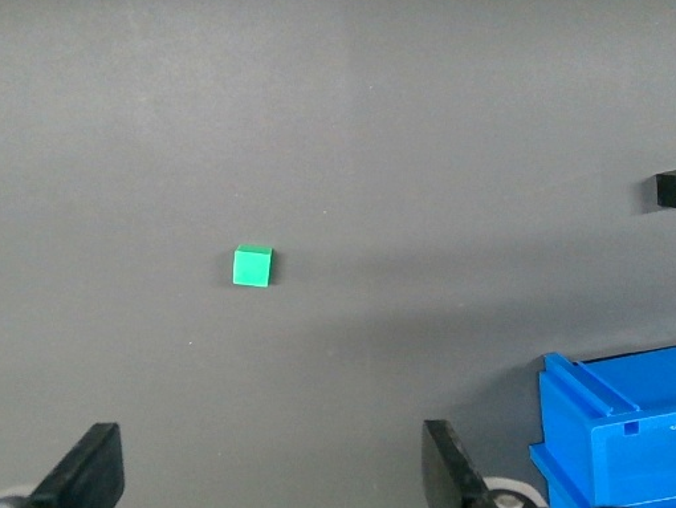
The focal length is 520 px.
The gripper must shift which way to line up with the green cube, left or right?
left
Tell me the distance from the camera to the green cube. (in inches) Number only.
21.4
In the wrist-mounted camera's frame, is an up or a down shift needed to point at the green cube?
up
